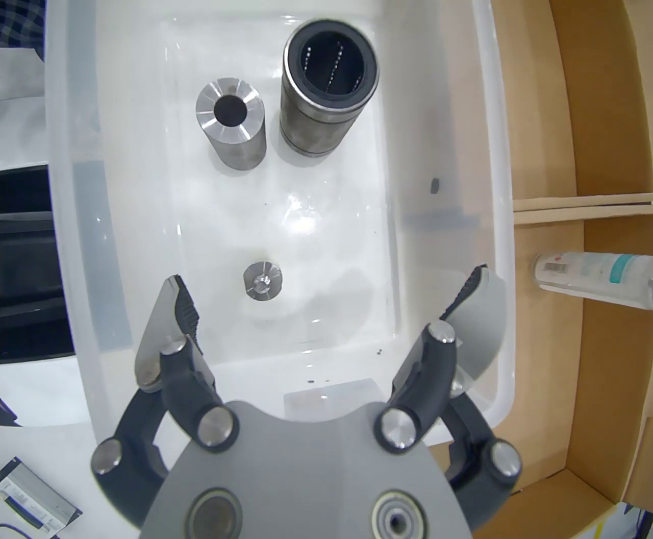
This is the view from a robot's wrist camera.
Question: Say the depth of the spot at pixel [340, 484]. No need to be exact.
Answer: Around 2 inches

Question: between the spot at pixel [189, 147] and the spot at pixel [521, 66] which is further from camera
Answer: The spot at pixel [521, 66]

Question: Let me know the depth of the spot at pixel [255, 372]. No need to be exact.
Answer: Around 8 inches

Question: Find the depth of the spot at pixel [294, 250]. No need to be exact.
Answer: Around 8 inches

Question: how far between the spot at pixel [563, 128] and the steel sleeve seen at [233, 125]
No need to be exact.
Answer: Around 13 inches

